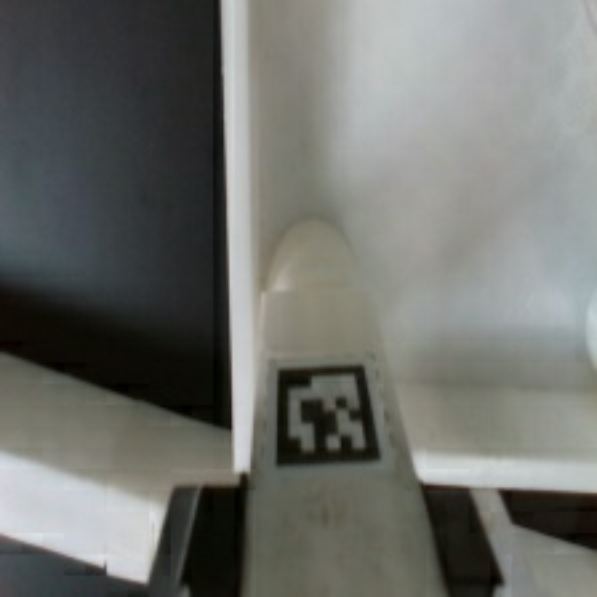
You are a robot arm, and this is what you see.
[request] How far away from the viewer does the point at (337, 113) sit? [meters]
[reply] 0.137 meters
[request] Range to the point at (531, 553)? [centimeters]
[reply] 17.2 centimeters
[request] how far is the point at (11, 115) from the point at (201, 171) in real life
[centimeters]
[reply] 6.2 centimeters
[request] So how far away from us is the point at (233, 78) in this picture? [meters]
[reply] 0.108 meters
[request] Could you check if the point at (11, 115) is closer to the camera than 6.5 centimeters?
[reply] no
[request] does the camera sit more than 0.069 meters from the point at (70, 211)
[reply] yes
